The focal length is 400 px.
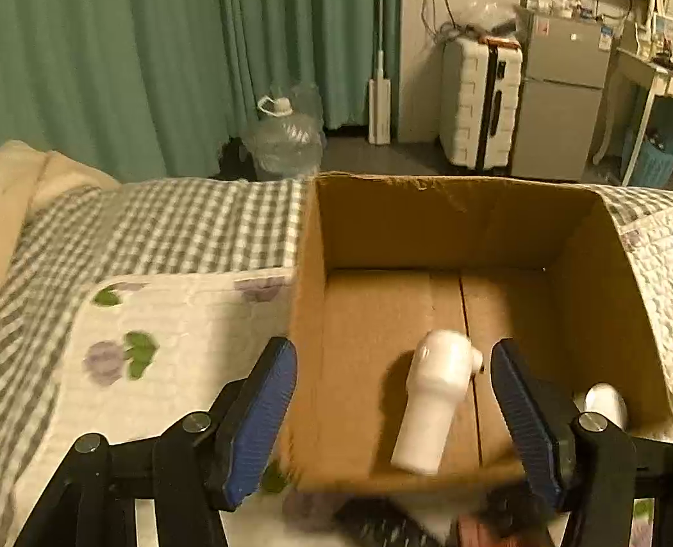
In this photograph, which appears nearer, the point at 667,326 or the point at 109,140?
the point at 667,326

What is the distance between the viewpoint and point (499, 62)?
130.4cm

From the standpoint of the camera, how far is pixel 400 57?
68.67 inches

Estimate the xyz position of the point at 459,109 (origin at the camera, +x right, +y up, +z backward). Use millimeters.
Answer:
(499, 679, -1482)

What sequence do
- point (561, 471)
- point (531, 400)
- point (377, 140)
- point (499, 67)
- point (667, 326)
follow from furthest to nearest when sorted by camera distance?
point (377, 140) → point (499, 67) → point (667, 326) → point (531, 400) → point (561, 471)

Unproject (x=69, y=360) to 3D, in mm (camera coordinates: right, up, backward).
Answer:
(-242, -81, -290)

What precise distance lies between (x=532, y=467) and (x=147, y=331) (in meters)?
0.320

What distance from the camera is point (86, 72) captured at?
89.8cm

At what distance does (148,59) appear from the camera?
118.5cm

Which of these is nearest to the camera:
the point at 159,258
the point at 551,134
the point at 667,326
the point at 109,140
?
the point at 667,326

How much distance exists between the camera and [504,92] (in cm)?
139.0

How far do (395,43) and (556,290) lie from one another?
5.929ft

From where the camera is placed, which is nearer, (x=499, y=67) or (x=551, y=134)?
(x=499, y=67)

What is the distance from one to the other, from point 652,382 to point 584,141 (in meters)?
1.752

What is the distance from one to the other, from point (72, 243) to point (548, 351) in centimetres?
53.4

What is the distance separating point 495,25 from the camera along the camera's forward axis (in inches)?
49.40

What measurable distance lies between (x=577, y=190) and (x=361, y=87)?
1.919 meters

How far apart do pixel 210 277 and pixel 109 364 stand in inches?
4.95

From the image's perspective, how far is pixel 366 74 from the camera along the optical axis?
73.76 inches

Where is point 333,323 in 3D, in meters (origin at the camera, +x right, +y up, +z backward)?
(-0.003, -0.040, -0.317)

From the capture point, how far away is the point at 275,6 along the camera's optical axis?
64.79 inches

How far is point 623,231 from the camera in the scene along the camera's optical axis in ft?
1.113

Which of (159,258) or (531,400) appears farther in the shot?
(159,258)
